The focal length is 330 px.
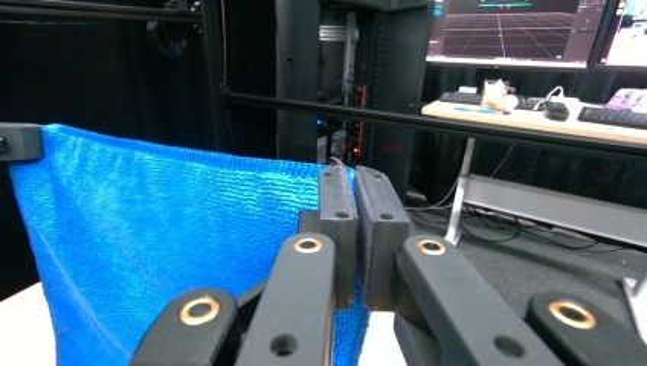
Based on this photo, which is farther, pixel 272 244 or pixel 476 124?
pixel 476 124

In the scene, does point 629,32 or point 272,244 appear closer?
point 272,244

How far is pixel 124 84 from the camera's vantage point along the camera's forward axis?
3.841 ft

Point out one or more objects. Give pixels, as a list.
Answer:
- cloth [154, 252]

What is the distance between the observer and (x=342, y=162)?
6.647ft

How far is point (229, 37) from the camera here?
138.2 centimetres

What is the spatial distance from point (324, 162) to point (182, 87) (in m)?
0.824

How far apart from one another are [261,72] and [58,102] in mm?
807

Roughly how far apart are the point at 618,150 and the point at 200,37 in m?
1.445

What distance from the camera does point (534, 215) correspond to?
1438 mm

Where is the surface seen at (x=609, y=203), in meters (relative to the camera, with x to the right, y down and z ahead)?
(1.120, 0.082, 1.286)

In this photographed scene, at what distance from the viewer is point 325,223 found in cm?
8.0

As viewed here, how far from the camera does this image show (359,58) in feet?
6.206

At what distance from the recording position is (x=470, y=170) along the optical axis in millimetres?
1516

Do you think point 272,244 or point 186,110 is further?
point 186,110

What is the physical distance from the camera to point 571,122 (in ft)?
3.254

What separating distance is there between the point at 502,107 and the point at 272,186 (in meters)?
1.174

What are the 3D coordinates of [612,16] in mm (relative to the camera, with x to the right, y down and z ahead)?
(975, -562, 1112)
